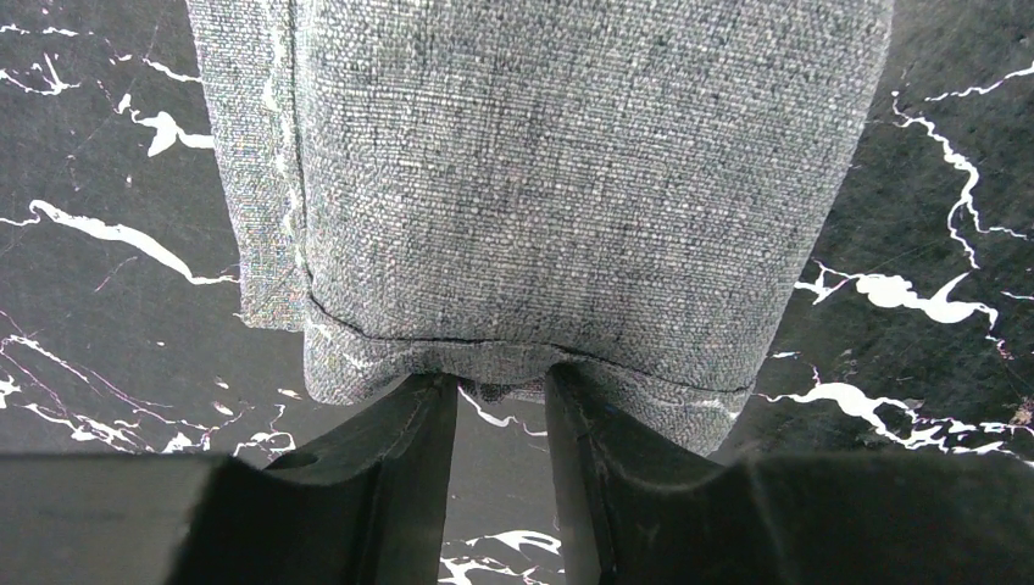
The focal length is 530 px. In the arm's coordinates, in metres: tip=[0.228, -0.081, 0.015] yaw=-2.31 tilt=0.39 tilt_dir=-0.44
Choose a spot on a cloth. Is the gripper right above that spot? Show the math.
Cloth: at (533, 176)
Where the gripper would land: (500, 352)
Offset right in the picture ≈ 0.011 m
Offset up in the picture ≈ 0.061 m
Picture right, in the arm's axes = (cos(yaw), sin(yaw)) = (cos(-2.31), sin(-2.31)) = (-0.674, -0.739)
Picture up, in the arm's axes = (-sin(yaw), cos(yaw)) = (0.739, -0.674)
Move = offset right × picture right + offset up × picture up = 0.011 × (-0.674, -0.739) + 0.061 × (0.739, -0.674) = (0.038, -0.049) m
New position = tip + move = (0.228, -0.081) + (0.038, -0.049) = (0.266, -0.130) m
Length of the move = √(0.038² + (-0.049)²) = 0.062 m
Lined up (within 0.02 m)? 0.062 ≥ 0.02, so no
